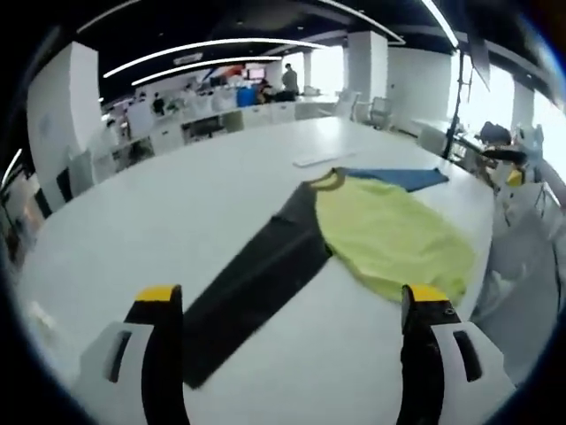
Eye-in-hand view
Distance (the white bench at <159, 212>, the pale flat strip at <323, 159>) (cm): 52.6
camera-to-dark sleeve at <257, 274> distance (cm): 26.8
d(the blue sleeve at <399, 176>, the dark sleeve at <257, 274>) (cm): 50.4
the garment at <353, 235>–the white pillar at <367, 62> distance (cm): 474.3
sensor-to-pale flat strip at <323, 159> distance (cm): 61.3
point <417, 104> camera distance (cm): 355.8
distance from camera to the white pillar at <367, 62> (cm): 312.6
